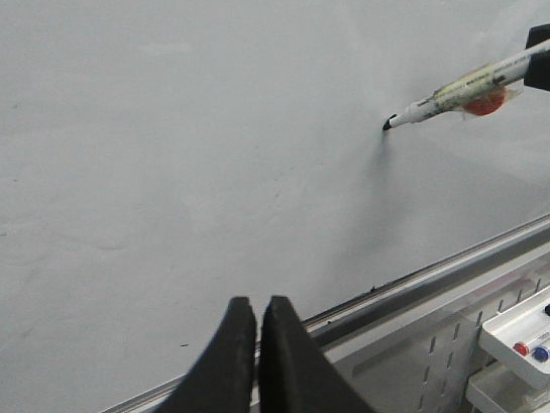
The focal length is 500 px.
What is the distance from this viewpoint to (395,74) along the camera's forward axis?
0.345 meters

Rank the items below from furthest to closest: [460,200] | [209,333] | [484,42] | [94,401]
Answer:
[460,200]
[484,42]
[209,333]
[94,401]

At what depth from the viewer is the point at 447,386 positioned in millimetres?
608

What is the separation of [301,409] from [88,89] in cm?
20.3

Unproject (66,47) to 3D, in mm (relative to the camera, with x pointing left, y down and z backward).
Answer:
(94, -71, -220)

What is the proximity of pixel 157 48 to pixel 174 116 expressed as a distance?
0.117 ft

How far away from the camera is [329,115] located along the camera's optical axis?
0.325 meters

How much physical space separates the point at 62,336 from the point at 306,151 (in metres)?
0.182

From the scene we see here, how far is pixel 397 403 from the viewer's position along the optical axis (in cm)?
54.9

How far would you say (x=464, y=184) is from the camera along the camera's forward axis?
0.448 metres

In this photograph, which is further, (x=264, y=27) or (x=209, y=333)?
(x=209, y=333)

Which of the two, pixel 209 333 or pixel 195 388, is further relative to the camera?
pixel 209 333

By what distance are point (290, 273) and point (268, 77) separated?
14.5cm

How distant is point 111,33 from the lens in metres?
0.229

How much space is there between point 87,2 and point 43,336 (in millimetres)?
174

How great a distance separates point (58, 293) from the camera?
26.3cm

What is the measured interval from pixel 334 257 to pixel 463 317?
0.828ft

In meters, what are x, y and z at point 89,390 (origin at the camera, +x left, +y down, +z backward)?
(0.111, 0.110, -0.300)

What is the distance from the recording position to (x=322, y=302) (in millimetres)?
397

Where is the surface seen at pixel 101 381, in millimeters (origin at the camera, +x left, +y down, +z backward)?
(105, 105, -303)

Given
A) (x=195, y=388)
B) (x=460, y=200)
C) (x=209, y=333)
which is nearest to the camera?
(x=195, y=388)

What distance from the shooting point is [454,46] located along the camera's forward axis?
0.368 m

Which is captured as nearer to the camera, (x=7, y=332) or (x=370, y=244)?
(x=7, y=332)
